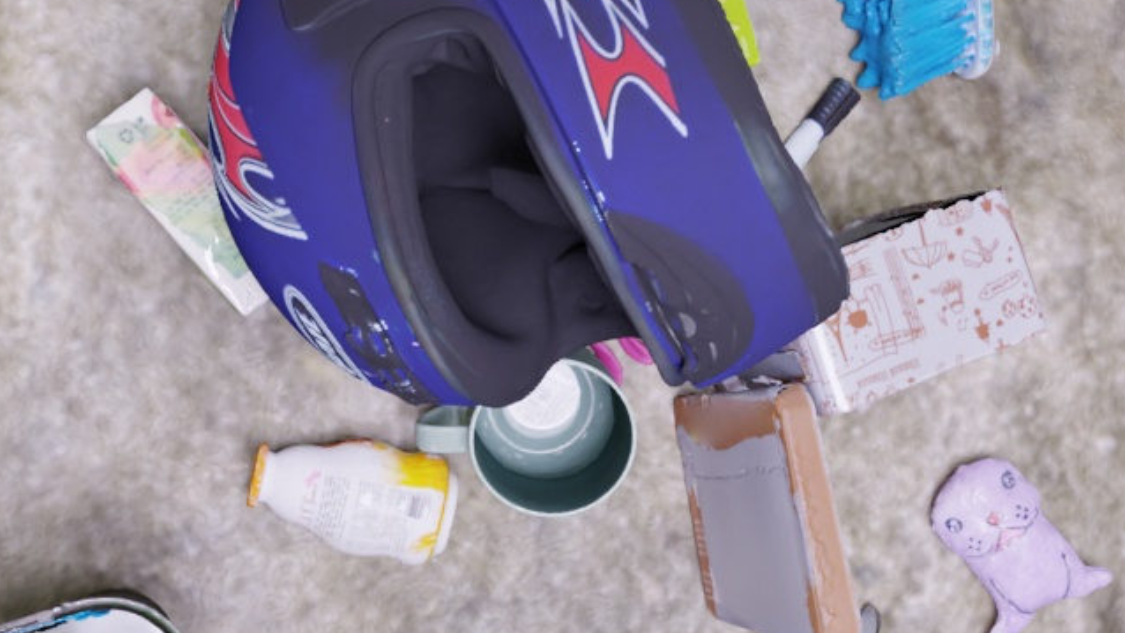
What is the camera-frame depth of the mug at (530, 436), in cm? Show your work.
Edges: (416, 448), (610, 375)
True size across the view ~ 11.0 cm
Size in pixels = sqrt((610 - 416)**2 + (448 - 375)**2) = 207 px
Focal length ~ 1620 px
Depth = focal length * true size / size in pixels = 1620 * 11.0 / 207 = 86.1 cm
